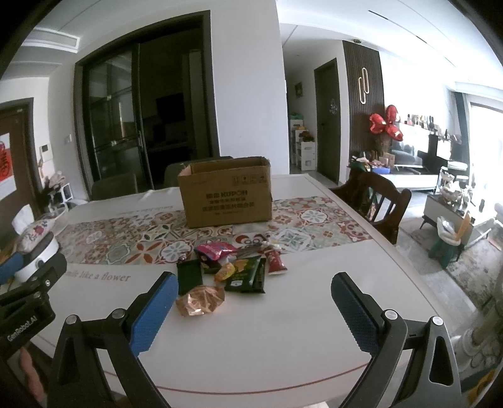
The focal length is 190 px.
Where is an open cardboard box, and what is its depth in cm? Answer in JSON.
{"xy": [226, 193], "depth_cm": 47.6}
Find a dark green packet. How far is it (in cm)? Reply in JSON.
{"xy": [247, 276], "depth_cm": 31.3}
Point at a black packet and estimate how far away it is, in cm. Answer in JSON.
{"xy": [189, 276], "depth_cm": 33.9}
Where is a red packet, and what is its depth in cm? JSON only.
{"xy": [275, 264], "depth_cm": 34.4}
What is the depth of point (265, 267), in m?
0.362
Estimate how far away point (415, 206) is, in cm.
207.3
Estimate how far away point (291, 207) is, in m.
0.594
